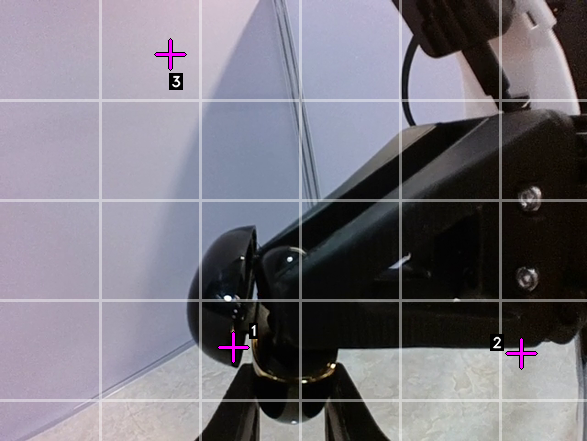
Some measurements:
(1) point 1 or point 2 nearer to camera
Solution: point 1
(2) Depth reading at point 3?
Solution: 590 millimetres
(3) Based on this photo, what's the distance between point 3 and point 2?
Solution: 898 millimetres
